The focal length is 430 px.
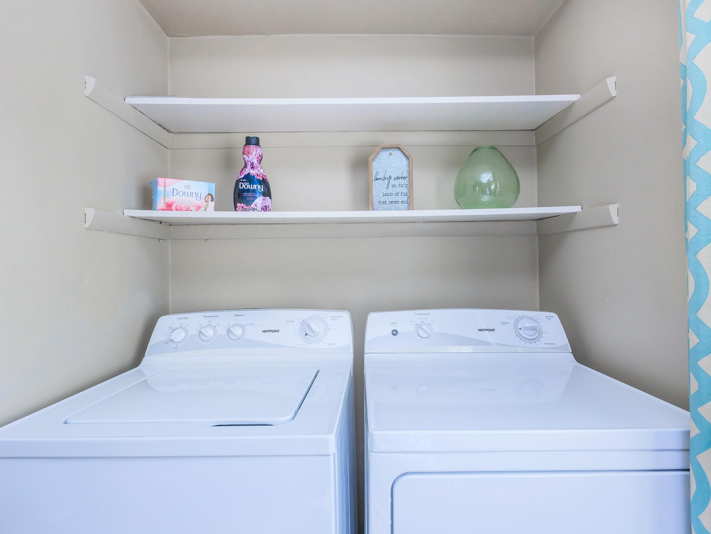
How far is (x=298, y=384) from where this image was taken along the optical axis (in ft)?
3.44

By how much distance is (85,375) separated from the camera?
1116mm

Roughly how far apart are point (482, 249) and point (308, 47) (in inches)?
40.5

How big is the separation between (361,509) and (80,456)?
119 centimetres

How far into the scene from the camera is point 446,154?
166 cm

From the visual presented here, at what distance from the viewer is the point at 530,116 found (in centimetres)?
147

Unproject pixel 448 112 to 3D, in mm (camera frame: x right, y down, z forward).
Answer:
(309, -515, 1415)

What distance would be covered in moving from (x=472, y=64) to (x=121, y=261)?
143cm

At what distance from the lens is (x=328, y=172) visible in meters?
1.66

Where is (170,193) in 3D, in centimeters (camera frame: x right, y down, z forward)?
(-55, -22, 129)

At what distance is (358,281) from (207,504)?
104 cm

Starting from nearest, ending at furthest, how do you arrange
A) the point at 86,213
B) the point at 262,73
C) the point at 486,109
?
the point at 86,213 → the point at 486,109 → the point at 262,73

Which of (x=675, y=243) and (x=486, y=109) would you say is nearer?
(x=675, y=243)

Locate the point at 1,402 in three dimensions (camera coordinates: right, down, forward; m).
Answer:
(-0.70, 0.27, 0.85)

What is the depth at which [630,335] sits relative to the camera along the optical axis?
3.67 ft

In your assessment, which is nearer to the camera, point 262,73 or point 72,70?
point 72,70

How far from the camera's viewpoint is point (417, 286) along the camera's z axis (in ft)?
5.45

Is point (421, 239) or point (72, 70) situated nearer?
point (72, 70)

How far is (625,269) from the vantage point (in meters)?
1.13

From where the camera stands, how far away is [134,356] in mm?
1377

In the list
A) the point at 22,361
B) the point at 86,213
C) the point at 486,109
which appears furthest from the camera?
the point at 486,109

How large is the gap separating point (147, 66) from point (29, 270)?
87 cm

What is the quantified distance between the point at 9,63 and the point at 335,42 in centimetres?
109
